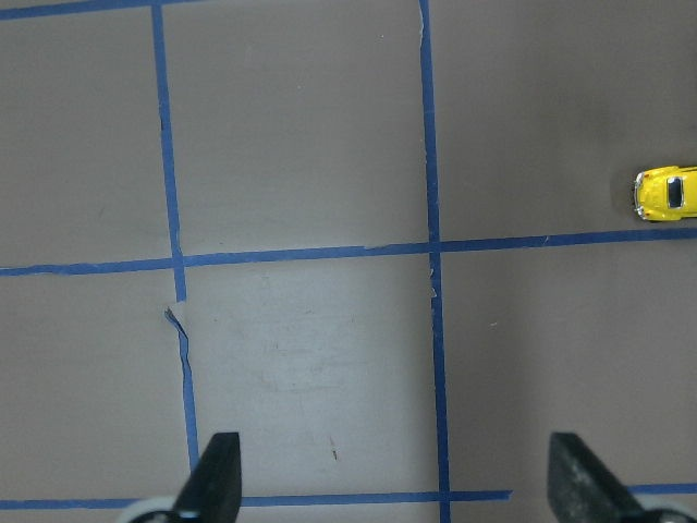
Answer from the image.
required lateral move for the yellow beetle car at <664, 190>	right
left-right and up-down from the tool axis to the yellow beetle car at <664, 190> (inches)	right by 9.9 / up by 3.6
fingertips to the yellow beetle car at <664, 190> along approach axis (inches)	10.8
